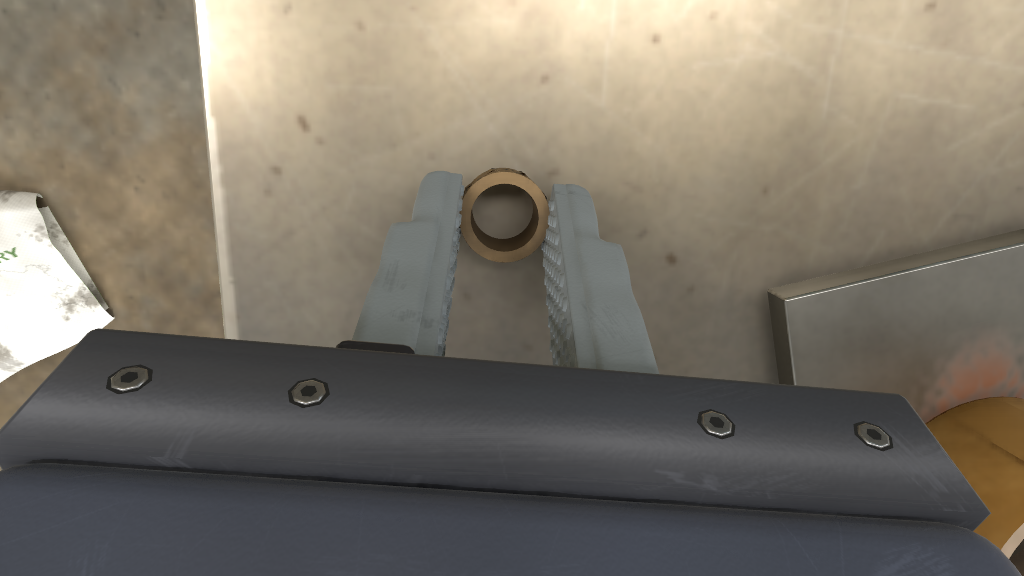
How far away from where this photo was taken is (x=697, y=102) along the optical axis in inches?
6.71

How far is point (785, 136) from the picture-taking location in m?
0.174

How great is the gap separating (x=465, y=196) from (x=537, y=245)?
23mm

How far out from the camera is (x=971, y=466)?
0.166 m

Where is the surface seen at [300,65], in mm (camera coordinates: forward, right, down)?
(164, -59, -62)

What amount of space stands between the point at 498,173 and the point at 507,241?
2.6cm

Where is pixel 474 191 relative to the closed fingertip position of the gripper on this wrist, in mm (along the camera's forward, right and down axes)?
(-9, -8, -4)

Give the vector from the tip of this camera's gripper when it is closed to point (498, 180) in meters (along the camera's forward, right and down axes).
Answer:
(-0.010, -0.001, -0.006)

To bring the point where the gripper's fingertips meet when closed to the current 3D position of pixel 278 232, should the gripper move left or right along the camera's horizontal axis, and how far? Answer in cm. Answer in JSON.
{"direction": "left", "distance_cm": 6.8}

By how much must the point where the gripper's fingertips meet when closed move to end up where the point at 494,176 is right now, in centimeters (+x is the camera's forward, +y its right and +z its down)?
(-1.0, -0.2, -0.7)

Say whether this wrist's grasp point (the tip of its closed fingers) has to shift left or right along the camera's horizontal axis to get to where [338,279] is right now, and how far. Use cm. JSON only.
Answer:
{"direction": "left", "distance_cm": 5.1}

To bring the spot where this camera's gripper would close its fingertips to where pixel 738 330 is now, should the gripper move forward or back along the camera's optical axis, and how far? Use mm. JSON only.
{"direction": "forward", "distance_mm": 26}

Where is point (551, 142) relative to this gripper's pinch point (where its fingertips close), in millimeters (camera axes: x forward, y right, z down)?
(9, 14, -21)

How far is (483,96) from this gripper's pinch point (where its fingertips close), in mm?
34

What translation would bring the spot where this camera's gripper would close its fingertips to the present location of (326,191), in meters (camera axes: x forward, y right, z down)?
(0.010, -0.052, -0.007)

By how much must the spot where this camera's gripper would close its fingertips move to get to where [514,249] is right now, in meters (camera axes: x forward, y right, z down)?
(-0.004, 0.003, 0.011)

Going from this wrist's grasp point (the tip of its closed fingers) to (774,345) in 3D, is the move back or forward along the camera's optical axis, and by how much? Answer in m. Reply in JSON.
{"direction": "forward", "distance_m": 0.027}

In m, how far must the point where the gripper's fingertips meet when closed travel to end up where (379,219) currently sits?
0.040

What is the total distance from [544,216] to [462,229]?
0.022 meters

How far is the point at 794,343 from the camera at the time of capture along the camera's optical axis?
17.8 cm
